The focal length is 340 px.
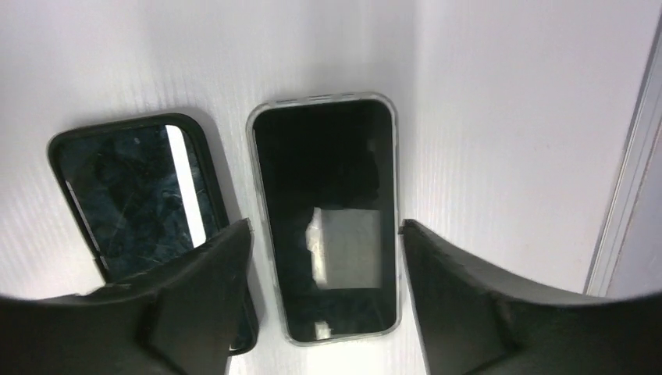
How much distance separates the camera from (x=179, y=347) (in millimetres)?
80

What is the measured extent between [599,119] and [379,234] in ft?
0.452

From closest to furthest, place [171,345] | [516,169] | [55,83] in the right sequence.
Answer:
[171,345] < [55,83] < [516,169]

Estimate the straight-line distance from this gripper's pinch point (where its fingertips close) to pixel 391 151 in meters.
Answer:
0.057

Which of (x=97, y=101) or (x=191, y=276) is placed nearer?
(x=191, y=276)

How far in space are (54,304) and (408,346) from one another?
0.232 m

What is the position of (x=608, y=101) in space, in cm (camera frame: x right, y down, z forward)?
(15.2, -4.7, 18.2)

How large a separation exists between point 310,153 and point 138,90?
0.089 meters

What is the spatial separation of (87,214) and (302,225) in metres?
0.112

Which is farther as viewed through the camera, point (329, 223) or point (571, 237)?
point (571, 237)

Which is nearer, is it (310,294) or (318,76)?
(318,76)

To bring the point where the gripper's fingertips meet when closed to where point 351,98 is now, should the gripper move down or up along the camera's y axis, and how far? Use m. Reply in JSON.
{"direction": "up", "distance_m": 0.062}

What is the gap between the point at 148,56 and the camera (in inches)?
6.23

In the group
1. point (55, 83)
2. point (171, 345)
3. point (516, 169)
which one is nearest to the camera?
point (171, 345)

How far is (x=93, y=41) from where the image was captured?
15.4cm

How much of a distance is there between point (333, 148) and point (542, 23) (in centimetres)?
12.0

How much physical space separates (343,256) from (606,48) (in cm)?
17.7

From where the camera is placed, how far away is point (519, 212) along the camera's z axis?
202 millimetres

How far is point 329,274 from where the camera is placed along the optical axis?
0.663ft

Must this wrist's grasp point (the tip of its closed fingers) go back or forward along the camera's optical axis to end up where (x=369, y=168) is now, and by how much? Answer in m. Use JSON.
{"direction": "forward", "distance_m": 0.030}

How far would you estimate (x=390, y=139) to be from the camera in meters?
0.175

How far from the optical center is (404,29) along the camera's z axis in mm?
162

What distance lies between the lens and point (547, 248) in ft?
0.701

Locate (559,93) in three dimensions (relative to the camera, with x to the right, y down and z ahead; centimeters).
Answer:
(12.3, -5.1, 17.8)

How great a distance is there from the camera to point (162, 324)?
7.2cm

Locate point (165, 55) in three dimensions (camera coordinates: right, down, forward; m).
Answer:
(-0.078, -0.063, 0.159)

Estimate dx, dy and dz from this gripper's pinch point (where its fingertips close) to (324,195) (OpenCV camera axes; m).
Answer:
(-0.001, -0.013, 0.033)
